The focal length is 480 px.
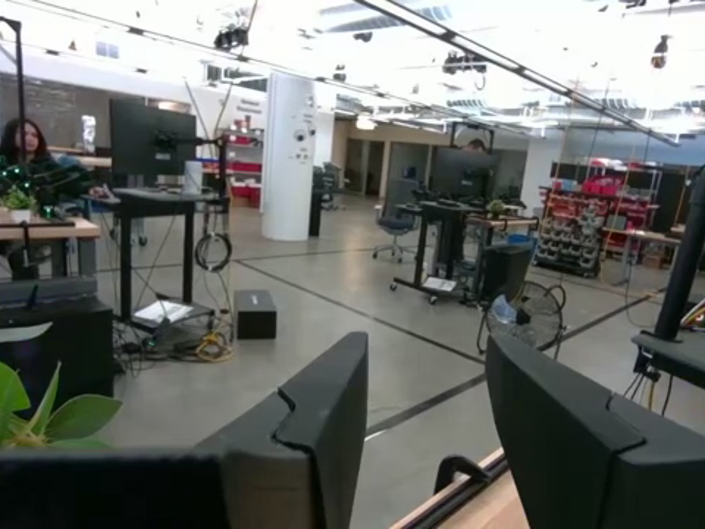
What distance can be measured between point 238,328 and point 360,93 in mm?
3344

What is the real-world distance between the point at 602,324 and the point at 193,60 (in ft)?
15.358

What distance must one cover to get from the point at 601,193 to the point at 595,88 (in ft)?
3.610

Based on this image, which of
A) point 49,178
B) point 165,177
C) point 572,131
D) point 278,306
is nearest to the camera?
point 49,178

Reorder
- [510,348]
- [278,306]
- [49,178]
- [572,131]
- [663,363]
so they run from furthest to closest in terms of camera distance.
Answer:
[572,131], [278,306], [49,178], [663,363], [510,348]

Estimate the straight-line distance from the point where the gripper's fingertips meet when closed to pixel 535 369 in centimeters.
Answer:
3.0

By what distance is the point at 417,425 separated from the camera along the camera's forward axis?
90.56 inches

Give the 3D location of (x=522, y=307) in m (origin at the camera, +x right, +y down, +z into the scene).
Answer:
(1.270, 0.324, 3.467)

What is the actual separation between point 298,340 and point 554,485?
323.3 cm

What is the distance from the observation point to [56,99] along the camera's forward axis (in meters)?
4.462

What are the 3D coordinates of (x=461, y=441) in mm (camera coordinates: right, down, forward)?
(513, 826, 2177)

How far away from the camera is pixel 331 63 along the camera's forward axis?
527.8 centimetres

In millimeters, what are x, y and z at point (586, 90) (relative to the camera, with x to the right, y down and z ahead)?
(2485, -1847, 4862)

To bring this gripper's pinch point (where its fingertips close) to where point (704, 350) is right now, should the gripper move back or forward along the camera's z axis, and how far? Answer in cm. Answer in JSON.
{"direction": "forward", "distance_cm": 88.9}

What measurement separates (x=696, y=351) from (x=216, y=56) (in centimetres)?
511.0

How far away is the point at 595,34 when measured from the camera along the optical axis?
4339mm

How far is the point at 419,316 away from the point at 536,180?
8.518 feet

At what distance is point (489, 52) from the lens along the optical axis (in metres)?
4.328

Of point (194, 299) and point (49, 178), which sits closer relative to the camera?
point (49, 178)

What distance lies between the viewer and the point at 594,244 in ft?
16.302

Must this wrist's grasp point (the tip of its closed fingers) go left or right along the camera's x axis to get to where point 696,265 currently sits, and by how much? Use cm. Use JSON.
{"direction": "right", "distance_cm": 75.1}

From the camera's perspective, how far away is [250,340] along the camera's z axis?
129.56 inches

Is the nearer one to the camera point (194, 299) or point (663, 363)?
point (663, 363)

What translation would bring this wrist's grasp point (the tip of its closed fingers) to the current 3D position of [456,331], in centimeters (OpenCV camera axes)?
(75.7, 47.7, 338.4)

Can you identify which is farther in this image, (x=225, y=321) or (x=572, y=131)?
(x=572, y=131)

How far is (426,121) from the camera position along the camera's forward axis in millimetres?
5399

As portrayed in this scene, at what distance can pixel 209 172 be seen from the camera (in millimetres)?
3540
